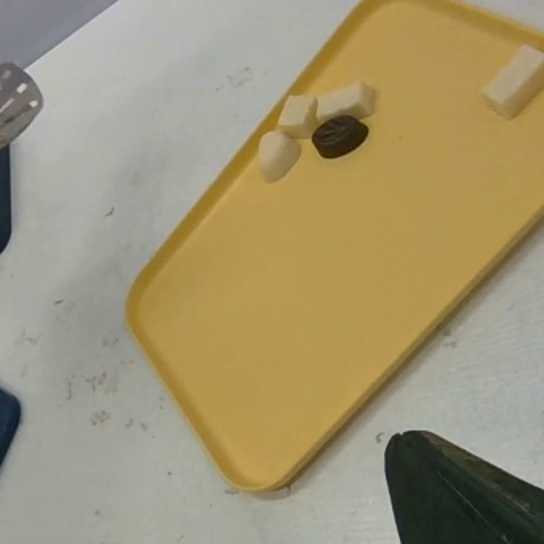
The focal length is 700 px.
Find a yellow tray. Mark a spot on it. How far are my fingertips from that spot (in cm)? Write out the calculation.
Where the fingertips would meet: pixel (183, 441), depth ~ 14.9 cm
Yellow tray: pixel (314, 268), depth ~ 44.1 cm
Forward = object depth - fingertip depth = 44.1 - 14.9 = 29.2 cm
Right of the fingertips ~ 7.7 cm
Down from the fingertips ~ -7.4 cm
Distance = sqrt(forward**2 + right**2 + down**2) = sqrt(29.2**2 + 7.7**2 + (-7.4)**2) = 31.1 cm
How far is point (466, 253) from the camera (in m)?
0.38
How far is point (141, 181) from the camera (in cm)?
60.1
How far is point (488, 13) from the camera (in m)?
0.41
